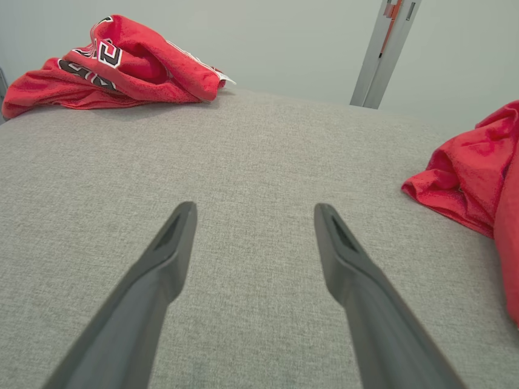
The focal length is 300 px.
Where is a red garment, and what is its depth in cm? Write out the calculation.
Pixel: (131, 70)
Edge pixels: (109, 17), (116, 106)
Apparent span = sqrt((116 - 109)**2 + (106 - 17)**2) = 89 px
True span ~ 9.6 cm
Depth = focal length * true span / apparent span = 300 * 9.6 / 89 = 32.4 cm
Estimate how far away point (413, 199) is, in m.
0.263
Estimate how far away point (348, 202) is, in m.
0.253
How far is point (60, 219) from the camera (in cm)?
21.5
